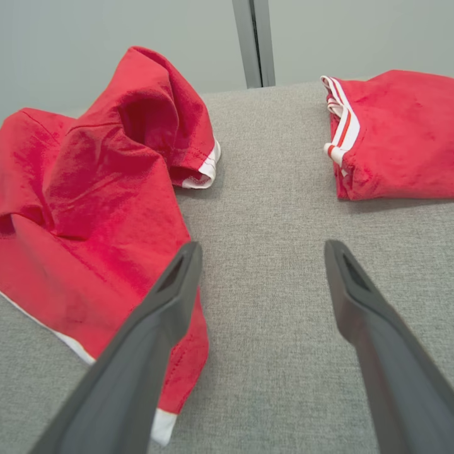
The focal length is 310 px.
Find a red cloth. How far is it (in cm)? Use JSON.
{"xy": [441, 137], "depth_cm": 22.8}
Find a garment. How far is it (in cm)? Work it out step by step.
Position in the image: (67, 222)
Edges: (4, 295), (183, 78)
Apparent size = √((183 − 4)² + (295 − 78)²) = 281 px
True size ≈ 21.0 cm
Distance = focal length × true size ÷ apparent size = 310 × 21.0 ÷ 281 = 23.2 cm
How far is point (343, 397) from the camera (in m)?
0.156
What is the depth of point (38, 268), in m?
0.220
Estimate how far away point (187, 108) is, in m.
0.250
